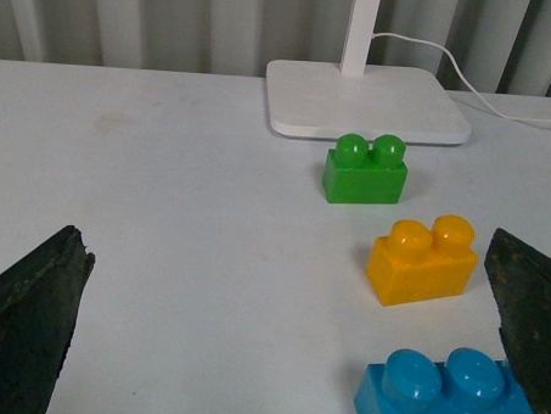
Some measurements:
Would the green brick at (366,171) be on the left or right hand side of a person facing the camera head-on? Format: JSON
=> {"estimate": "left"}
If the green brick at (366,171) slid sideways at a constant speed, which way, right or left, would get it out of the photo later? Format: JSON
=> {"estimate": "left"}
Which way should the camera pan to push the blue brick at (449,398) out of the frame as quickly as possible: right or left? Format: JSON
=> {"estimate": "left"}
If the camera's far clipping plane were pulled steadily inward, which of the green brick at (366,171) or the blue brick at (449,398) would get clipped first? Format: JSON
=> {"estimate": "the green brick"}
